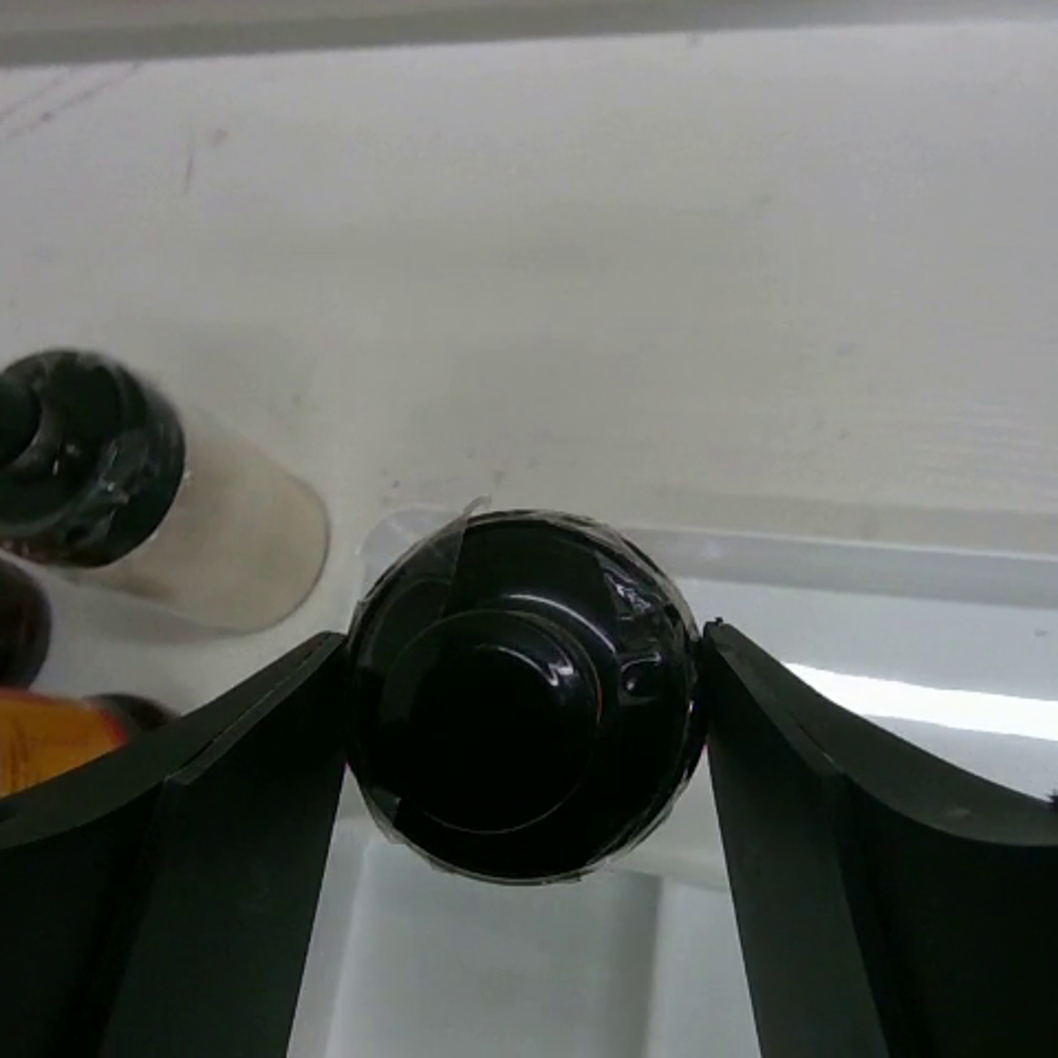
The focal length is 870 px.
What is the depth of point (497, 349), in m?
0.33
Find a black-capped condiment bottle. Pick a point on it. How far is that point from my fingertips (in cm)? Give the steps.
Where the fingertips would meet: pixel (525, 649), depth ≈ 14.9 cm
Black-capped condiment bottle: pixel (122, 490), depth ≈ 22.2 cm
Ahead = object depth - fingertip depth = 22.2 - 14.9 = 7.3 cm
Right of the fingertips ≈ -10.6 cm
Down from the fingertips ≈ -3.1 cm
Straight-line distance = √(ahead² + right² + down²) = √(7.3² + (-10.6)² + (-3.1)²) = 13.2 cm
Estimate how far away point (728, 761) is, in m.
0.13
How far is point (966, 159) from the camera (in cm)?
31.4
